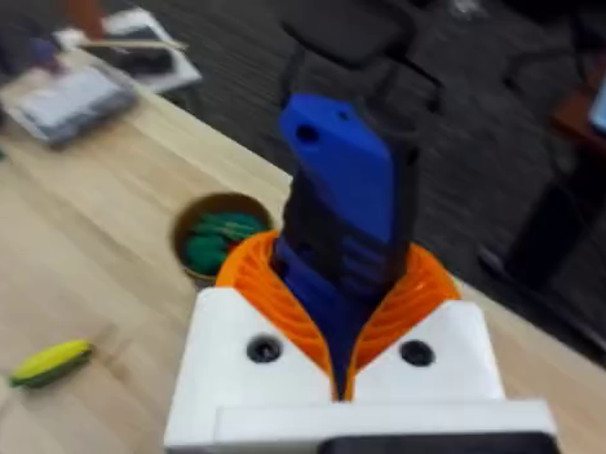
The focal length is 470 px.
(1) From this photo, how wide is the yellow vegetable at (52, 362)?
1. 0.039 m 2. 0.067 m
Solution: 1. 0.039 m
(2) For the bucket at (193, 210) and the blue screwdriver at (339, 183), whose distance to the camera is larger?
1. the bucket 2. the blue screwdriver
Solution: 1. the bucket
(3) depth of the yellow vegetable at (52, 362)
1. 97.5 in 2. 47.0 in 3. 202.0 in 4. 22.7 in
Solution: 4. 22.7 in
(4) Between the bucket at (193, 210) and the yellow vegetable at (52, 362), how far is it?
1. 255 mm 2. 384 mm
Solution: 1. 255 mm
